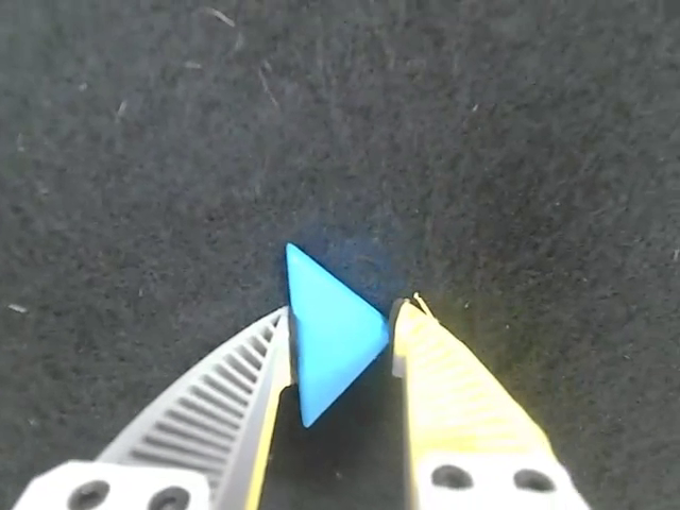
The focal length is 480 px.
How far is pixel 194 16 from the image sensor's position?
91 mm

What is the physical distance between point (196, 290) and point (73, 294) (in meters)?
0.03

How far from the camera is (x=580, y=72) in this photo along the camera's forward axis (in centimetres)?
10.3

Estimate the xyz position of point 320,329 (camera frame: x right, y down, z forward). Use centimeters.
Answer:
(-0.2, 1.8, 10.9)

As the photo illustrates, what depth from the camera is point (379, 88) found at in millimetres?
99

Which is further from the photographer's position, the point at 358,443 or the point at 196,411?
the point at 358,443

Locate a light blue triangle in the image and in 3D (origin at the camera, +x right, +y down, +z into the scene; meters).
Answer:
(327,330), at (0.000, 0.019, 0.109)

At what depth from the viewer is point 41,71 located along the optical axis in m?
0.09

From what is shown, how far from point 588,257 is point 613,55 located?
1.80 inches

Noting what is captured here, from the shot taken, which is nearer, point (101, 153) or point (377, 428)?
point (101, 153)

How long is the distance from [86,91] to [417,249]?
75 millimetres

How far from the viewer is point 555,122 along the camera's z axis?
106 millimetres

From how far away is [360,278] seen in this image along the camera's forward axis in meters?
0.11

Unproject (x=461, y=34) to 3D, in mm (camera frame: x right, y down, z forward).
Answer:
(27, -43, 97)

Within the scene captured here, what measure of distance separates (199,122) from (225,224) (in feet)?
0.07

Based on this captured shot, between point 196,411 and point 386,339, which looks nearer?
point 196,411

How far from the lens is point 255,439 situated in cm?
8.7

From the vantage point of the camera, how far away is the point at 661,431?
0.14 metres
